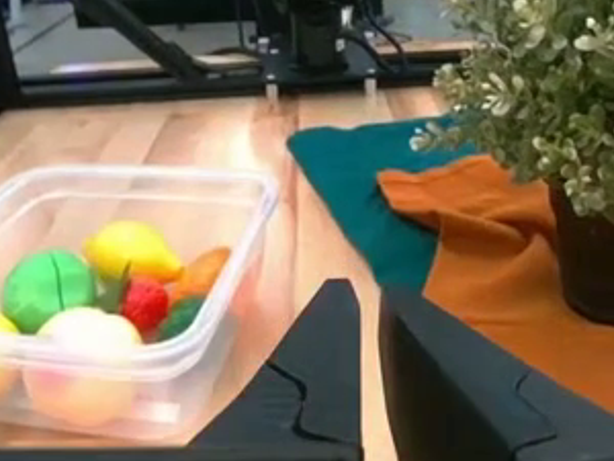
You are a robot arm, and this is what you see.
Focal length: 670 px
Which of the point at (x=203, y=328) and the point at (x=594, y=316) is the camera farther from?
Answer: the point at (x=594, y=316)
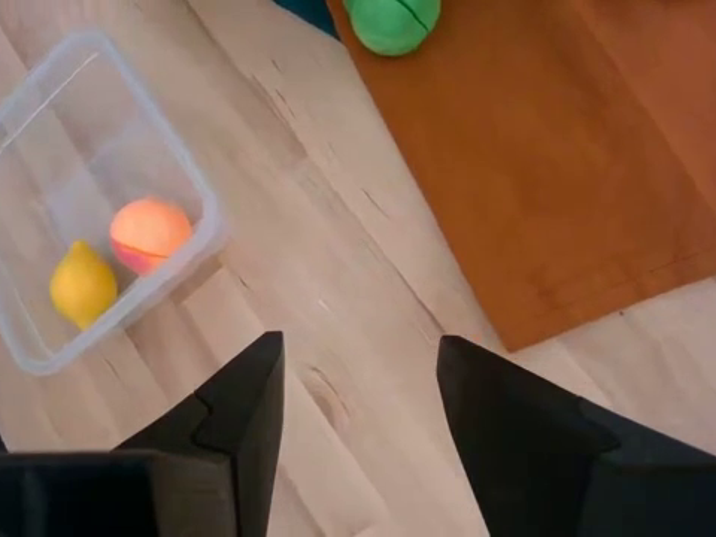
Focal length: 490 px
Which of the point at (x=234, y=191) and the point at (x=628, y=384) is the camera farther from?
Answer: the point at (x=234, y=191)
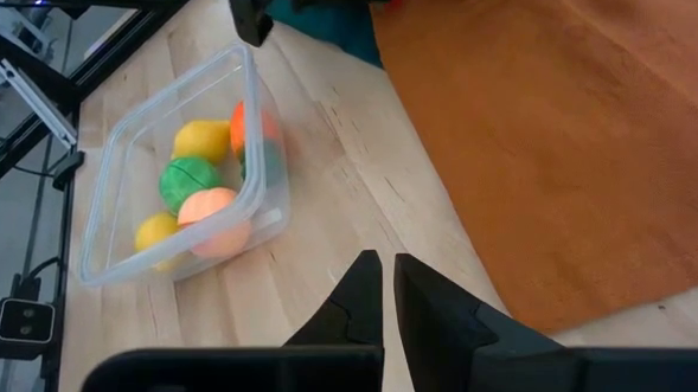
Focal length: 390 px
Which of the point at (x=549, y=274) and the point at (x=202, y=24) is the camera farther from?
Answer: the point at (x=202, y=24)
